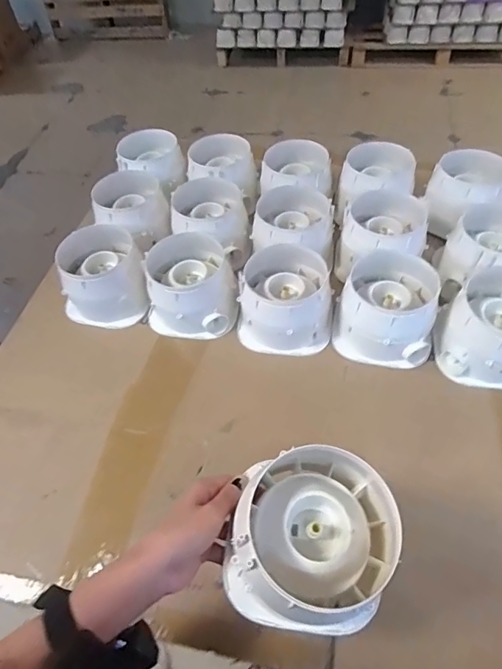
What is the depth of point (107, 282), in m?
0.65
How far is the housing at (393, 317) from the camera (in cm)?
62.2
